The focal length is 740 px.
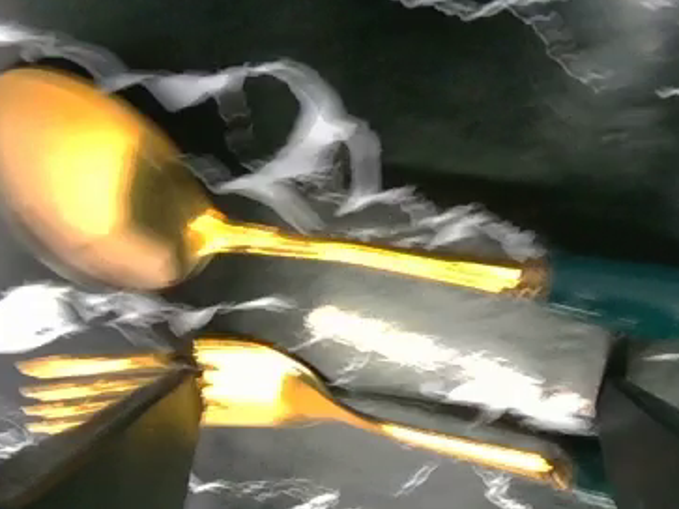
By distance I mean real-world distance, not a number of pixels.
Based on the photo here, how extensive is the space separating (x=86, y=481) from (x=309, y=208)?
0.194 feet

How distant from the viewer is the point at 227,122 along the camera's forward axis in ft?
0.418

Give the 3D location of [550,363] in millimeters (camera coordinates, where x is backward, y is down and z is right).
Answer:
(-145, 22, 43)

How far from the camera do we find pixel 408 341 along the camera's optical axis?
0.148 meters

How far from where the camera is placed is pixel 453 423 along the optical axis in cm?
16.0

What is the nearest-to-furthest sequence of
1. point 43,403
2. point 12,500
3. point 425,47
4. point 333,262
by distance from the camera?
point 12,500, point 425,47, point 333,262, point 43,403

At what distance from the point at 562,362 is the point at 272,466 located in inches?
3.06

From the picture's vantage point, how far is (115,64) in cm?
12.5

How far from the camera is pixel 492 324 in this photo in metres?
0.142

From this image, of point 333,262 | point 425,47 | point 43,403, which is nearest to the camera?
point 425,47

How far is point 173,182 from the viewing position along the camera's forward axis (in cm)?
12.4

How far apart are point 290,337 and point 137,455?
4.4 cm

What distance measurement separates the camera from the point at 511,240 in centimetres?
13.0

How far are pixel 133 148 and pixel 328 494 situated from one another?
0.103 meters

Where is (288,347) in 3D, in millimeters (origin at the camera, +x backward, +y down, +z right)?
(-155, 20, -10)

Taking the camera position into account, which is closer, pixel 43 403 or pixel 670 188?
pixel 670 188

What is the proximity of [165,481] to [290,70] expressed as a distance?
0.247 feet

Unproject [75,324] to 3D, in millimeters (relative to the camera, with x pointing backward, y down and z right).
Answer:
(-163, 15, -57)

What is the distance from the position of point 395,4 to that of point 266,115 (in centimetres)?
2.9

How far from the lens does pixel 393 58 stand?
0.378 feet

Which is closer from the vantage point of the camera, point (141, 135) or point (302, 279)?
point (141, 135)

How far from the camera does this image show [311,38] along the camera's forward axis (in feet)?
0.381

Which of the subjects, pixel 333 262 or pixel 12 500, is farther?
pixel 333 262
